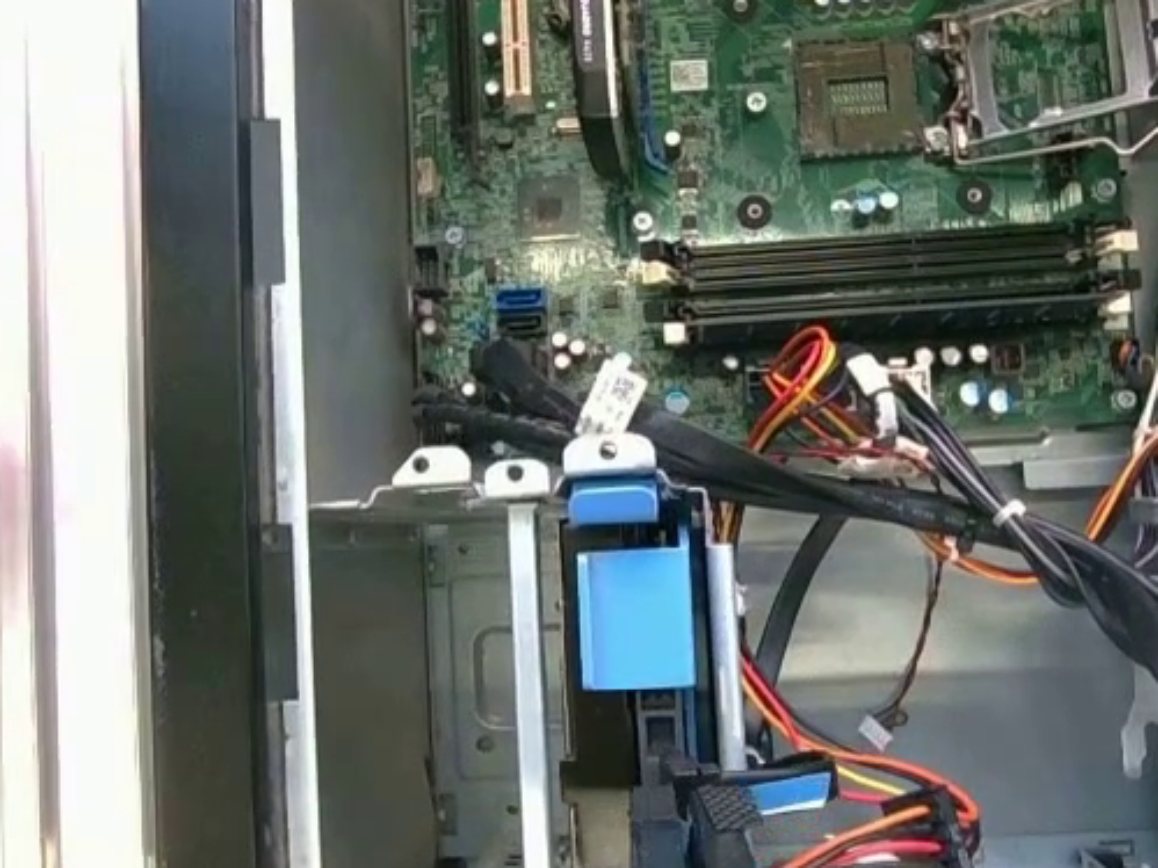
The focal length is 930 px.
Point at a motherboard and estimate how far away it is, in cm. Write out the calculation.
Position in the image: (683, 124)
Edges: (414, 174), (1119, 174)
Size in pixels = 1119 - 414 = 705 px
Physical size ≈ 24.1 cm
Depth = focal length × physical size / size in pixels = 930 × 24.1 / 705 = 31.8 cm
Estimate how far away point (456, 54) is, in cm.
32.0
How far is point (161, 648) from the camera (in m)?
0.16
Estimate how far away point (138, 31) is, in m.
0.17
